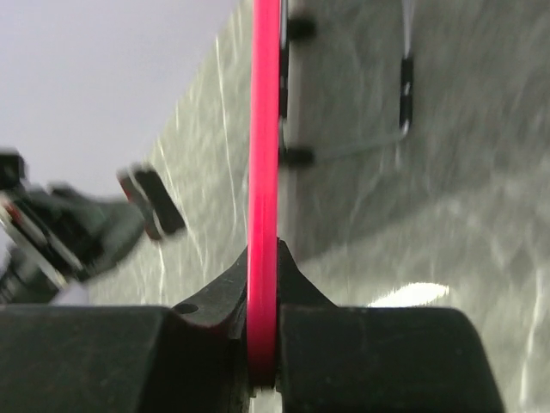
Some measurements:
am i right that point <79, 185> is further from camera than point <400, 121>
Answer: Yep.
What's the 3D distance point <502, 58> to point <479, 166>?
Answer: Approx. 7.6cm.
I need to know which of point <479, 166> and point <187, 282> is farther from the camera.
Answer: Point <187, 282>.
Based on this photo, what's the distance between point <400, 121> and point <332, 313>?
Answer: Approx. 28.3cm.
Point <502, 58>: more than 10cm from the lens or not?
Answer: Yep.
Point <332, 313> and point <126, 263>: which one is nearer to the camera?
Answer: Point <332, 313>.
